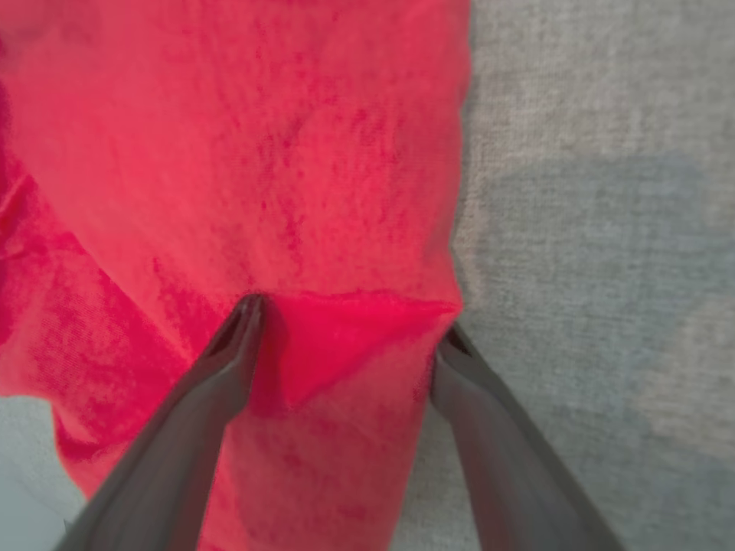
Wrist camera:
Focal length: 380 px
**How do the red shorts @ (217, 153) and the spot at (640, 207) compare, which is closer to the camera? Reply in plain English.**
The spot at (640, 207) is closer to the camera.

**How do the spot at (132, 383) and the spot at (728, 396) compare, which is closer to the camera? Reply in plain English.**
The spot at (728, 396) is closer to the camera.

**How do the spot at (589, 179) and the spot at (172, 213) compare, which is closer to the camera? Reply in plain English.**
The spot at (589, 179) is closer to the camera.

**How far away from the viewer does the spot at (385, 428) sit? Reply in plain English.**
I'd say 102 millimeters.

**Estimate the distance from the camera to the spot at (417, 156). Reply in plain English.**
It's about 90 millimeters away.

